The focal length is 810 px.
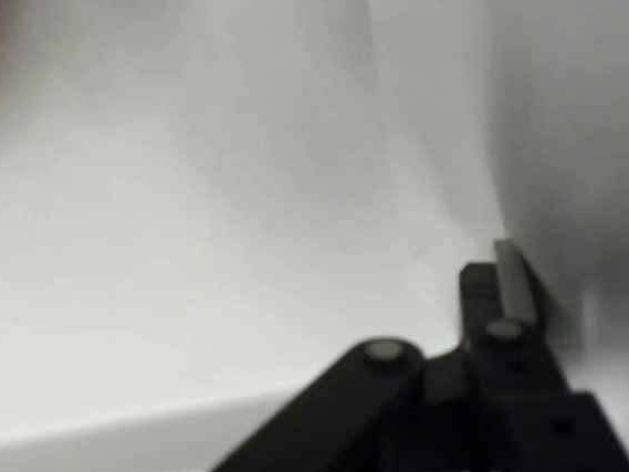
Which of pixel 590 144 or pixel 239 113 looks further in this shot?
pixel 239 113

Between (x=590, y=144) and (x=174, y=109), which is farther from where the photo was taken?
(x=174, y=109)

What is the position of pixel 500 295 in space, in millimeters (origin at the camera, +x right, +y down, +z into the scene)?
(33, 11, 141)

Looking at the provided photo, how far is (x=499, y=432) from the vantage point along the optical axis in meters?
0.101

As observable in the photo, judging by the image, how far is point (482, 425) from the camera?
4.32 inches

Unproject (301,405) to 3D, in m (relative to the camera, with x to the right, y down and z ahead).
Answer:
(-0.001, 0.023, 0.111)

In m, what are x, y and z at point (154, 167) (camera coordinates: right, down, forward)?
(-0.041, -0.018, 0.222)

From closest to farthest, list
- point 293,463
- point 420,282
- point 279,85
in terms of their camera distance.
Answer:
point 293,463
point 279,85
point 420,282

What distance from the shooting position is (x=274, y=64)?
0.199 meters

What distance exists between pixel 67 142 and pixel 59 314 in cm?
6.6

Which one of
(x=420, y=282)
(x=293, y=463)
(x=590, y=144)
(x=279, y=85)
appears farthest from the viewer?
(x=420, y=282)

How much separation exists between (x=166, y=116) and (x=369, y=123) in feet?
0.167

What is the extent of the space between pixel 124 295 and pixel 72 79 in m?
0.074

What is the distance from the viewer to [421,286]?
0.240m

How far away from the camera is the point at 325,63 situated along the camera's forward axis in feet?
0.650

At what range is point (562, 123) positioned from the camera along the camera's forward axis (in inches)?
5.31

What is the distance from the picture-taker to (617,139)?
13.1 cm

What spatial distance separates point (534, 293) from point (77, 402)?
193 mm

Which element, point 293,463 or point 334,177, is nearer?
point 293,463

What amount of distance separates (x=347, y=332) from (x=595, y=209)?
0.137 m

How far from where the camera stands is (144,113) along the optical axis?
0.691 ft

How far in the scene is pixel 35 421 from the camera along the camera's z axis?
0.301 metres

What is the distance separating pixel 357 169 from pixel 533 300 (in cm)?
8.3
